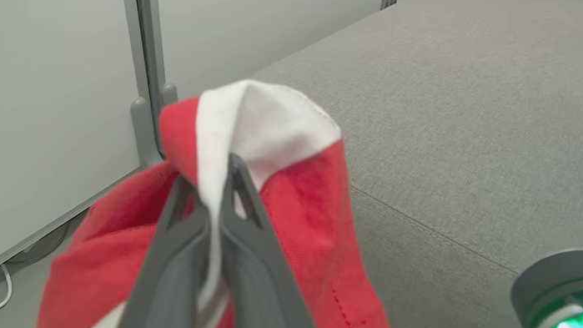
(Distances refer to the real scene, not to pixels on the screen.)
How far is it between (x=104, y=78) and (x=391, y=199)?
0.531 metres

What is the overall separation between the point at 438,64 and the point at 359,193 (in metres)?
0.290

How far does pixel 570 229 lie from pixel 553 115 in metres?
0.189

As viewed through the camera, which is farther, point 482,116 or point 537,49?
point 537,49

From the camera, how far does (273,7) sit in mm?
1008

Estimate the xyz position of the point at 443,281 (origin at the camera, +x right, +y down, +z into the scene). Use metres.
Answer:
(0.143, 0.112, 0.421)

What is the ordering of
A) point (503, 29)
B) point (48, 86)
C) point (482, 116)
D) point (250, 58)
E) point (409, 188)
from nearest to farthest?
point (409, 188) → point (482, 116) → point (48, 86) → point (503, 29) → point (250, 58)

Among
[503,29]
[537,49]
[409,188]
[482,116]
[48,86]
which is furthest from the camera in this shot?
[503,29]

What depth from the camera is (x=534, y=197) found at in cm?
43.9

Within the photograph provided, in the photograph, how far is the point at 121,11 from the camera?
654 millimetres

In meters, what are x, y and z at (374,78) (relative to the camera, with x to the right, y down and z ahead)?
(0.117, -0.123, 0.601)

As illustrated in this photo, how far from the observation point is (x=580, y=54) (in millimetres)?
700

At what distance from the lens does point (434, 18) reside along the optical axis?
810 millimetres

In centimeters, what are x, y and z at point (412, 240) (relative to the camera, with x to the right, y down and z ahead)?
(11.9, 7.6, 43.5)

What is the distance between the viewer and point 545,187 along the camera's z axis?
45.0 centimetres

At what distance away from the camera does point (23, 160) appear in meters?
0.612

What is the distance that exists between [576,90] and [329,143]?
2.044 ft

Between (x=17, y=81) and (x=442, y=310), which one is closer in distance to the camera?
(x=442, y=310)

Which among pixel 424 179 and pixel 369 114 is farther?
pixel 369 114

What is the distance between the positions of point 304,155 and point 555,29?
0.856m

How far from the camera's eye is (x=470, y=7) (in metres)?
0.866

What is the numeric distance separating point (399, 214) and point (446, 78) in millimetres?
261

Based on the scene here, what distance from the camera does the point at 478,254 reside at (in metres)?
0.410
